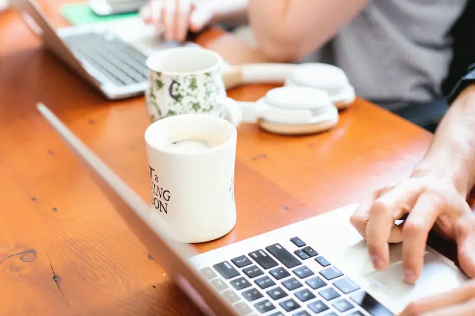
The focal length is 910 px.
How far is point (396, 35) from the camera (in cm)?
136.1
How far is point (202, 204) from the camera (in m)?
0.85
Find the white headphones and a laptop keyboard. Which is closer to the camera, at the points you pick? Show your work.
White headphones: at (293, 97), depth ≈ 106.7 cm
Laptop keyboard: at (110, 56), depth ≈ 130.1 cm
Comparison: 106.7 < 130.1
Closer: white headphones
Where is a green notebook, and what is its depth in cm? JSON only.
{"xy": [88, 14], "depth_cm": 153.4}
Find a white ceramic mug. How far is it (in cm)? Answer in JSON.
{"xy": [193, 175], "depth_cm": 83.7}
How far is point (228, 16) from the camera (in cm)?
149.6
